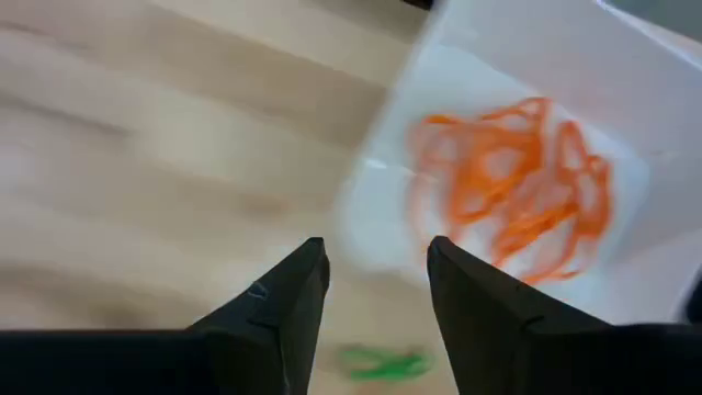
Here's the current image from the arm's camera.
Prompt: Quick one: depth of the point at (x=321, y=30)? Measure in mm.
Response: 211 millimeters.

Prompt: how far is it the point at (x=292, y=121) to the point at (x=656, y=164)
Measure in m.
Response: 0.225 meters.

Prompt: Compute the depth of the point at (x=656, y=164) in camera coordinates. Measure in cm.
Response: 21.8 centimeters.

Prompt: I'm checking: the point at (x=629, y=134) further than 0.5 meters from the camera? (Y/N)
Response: N.

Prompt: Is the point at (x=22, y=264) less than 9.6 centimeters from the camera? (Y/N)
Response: N.

